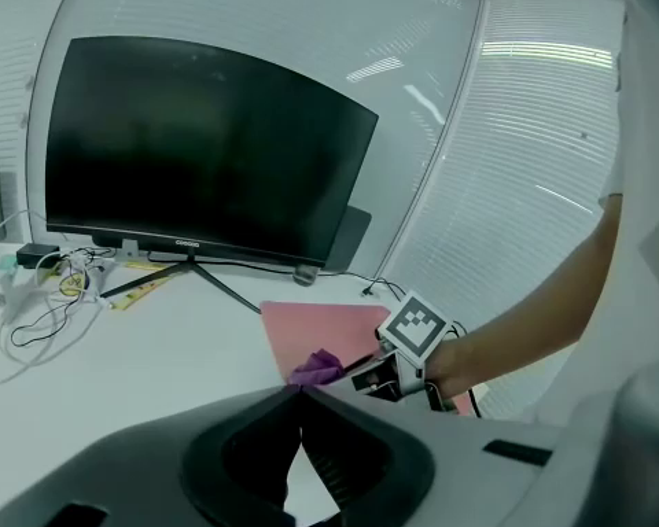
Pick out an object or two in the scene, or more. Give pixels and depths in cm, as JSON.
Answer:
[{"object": "cloth", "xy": [316, 369], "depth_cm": 27.3}, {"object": "dark monitor", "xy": [206, 151], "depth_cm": 29.7}]

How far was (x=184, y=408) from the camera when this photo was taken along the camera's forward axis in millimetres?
184

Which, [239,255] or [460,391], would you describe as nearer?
[460,391]

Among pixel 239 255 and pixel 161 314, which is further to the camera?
pixel 239 255

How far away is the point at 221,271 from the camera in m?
0.507

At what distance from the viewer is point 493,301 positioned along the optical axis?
0.589 m

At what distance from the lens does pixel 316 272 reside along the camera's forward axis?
608 millimetres

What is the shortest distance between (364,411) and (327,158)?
42.5 cm

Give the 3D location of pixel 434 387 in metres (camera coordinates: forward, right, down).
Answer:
(0.220, 0.134, 0.149)

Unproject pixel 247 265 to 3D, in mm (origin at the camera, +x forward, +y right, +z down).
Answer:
(585, -242, 4)

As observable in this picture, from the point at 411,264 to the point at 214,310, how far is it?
776mm

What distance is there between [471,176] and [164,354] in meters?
1.013

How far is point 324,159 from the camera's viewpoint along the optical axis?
39.7cm

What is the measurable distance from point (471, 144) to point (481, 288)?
541mm

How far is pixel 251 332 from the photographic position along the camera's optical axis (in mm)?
357

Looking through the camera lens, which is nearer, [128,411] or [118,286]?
[128,411]

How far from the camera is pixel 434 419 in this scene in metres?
0.063

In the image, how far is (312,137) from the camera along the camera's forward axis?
1.207ft
